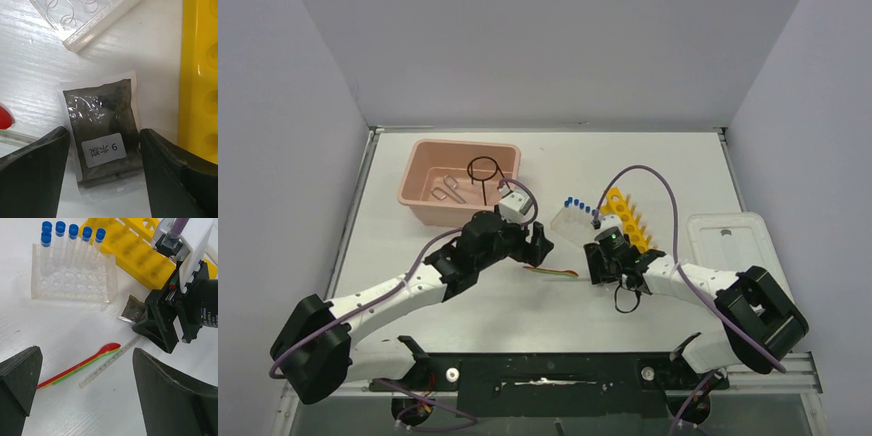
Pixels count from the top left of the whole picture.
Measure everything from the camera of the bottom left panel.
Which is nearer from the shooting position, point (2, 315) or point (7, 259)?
point (2, 315)

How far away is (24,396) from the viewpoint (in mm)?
110

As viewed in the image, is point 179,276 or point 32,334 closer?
point 179,276

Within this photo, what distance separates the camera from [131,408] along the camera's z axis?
0.304 metres

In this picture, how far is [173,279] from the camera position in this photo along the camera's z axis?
230mm

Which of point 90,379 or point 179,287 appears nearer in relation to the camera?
point 179,287

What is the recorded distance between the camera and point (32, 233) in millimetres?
328

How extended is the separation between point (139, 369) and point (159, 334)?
6.84 inches

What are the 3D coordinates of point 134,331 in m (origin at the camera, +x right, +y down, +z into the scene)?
(0.042, 0.008, 0.338)

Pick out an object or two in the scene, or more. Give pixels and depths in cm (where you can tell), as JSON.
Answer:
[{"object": "thin clear rod", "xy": [111, 360]}, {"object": "stacked coloured spoons", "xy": [88, 361], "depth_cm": 29.8}]

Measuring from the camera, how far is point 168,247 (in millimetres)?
199

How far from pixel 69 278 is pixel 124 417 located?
23.7cm

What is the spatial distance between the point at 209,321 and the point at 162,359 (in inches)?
5.25

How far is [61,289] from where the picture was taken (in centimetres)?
31.6

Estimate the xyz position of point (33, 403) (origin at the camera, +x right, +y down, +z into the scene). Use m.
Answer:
(-0.103, 0.104, 0.258)

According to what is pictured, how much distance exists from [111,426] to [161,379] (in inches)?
9.24

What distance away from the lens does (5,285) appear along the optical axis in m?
0.288

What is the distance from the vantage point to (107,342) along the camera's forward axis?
321 millimetres
